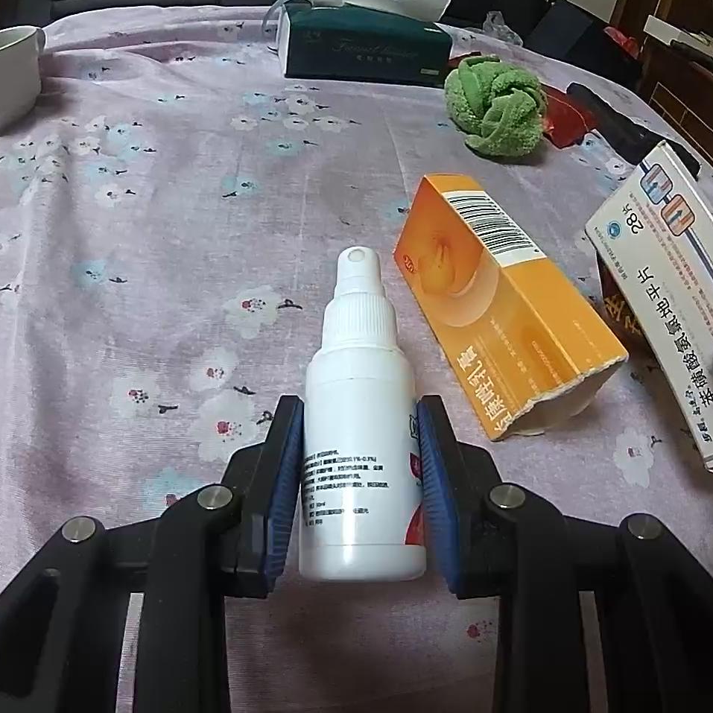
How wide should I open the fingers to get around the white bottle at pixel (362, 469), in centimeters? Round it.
It measures about 3 centimeters.
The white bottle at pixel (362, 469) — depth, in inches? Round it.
I'd estimate 4 inches.
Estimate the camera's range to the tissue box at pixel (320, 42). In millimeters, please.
Close to 336 millimeters.
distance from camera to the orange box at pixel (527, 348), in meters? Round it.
That's 0.14 meters.
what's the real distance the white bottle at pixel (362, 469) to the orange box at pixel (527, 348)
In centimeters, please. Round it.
I'd say 7 centimeters.
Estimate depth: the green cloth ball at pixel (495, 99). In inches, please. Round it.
11 inches.
